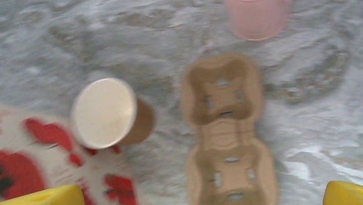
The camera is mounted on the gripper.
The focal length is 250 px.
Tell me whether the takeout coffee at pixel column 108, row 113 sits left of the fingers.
Yes.
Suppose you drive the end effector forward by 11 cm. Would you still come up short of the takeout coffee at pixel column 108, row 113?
Yes.
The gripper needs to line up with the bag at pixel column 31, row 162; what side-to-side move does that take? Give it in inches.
Left: 6.0 in.
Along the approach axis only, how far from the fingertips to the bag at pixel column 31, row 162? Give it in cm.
10.5 cm.
